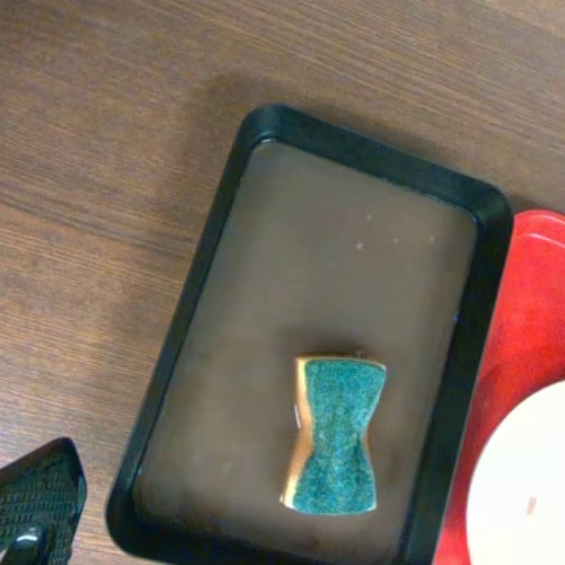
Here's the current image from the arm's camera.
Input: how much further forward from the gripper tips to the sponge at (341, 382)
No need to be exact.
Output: 18 cm.
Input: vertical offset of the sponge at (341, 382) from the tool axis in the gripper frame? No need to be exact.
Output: 12 cm down.
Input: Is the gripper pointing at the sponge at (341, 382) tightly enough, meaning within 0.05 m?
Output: no
